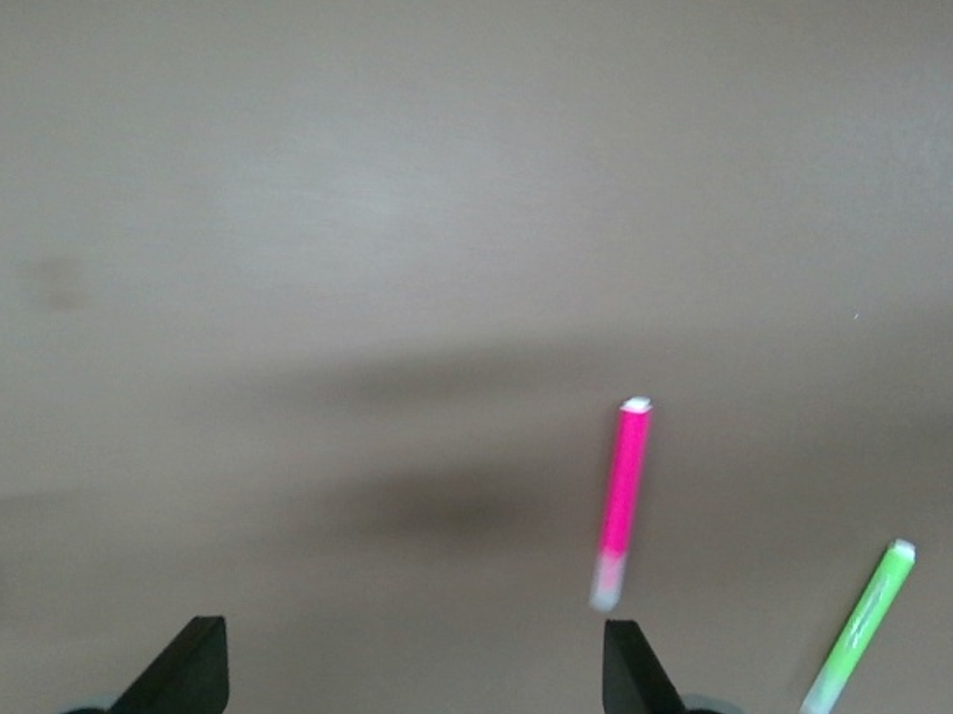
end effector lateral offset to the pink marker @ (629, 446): Right: 4.4 inches.
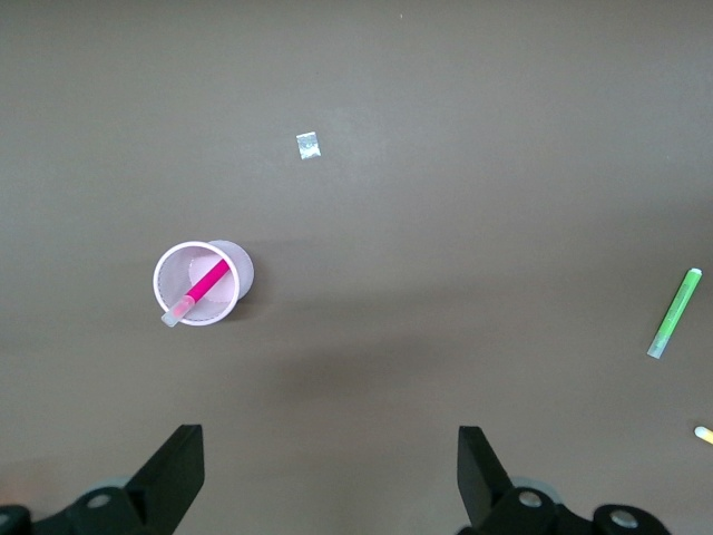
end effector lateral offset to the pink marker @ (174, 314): Left: 7.2 inches.
